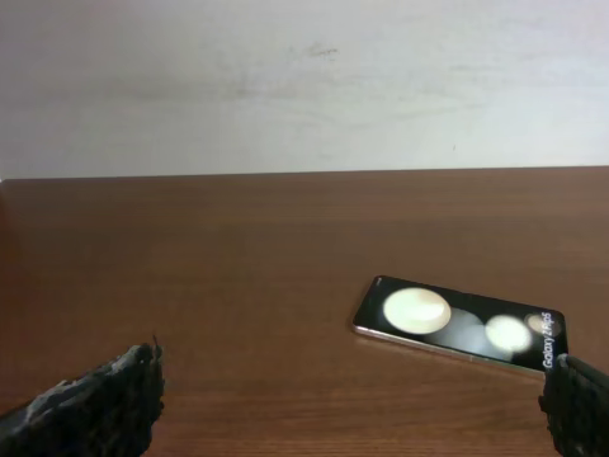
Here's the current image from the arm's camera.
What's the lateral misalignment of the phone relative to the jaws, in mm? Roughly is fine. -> right 70
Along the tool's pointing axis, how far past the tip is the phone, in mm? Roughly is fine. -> 200
